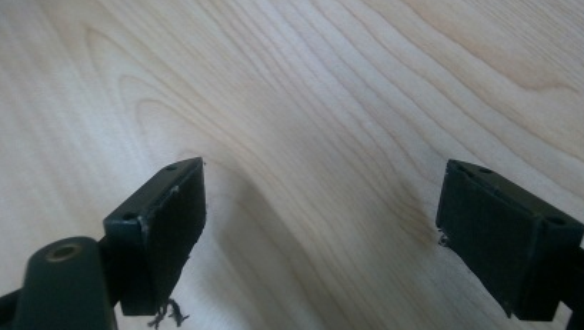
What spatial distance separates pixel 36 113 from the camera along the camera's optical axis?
12.8 cm

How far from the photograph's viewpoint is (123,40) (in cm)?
13.4

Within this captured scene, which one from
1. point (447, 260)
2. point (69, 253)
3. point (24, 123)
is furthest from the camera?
point (24, 123)

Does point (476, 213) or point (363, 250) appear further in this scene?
point (363, 250)

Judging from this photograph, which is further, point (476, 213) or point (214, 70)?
point (214, 70)

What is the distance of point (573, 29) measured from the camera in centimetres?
12.4

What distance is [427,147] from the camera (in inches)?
4.55

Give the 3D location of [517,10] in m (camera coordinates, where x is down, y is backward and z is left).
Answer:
(-0.064, -0.127, -0.093)

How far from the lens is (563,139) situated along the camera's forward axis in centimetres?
11.4

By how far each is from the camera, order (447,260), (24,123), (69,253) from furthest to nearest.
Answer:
(24,123), (447,260), (69,253)

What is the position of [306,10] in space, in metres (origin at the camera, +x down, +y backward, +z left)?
(-0.067, -0.133, -0.006)

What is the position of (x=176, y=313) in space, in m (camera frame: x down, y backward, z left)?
(0.051, -0.107, 0.040)

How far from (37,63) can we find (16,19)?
0.091ft

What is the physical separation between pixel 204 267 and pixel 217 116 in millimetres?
58

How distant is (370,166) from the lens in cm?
11.5

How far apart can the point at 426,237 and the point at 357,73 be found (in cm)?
6.7

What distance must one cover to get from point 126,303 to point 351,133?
0.089 metres

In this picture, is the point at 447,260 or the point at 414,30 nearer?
the point at 447,260

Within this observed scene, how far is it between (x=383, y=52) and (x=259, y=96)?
0.176ft

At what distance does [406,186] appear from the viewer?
0.370 ft

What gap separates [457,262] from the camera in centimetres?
10.6

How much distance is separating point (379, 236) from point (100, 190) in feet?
0.348

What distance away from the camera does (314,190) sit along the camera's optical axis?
0.114m
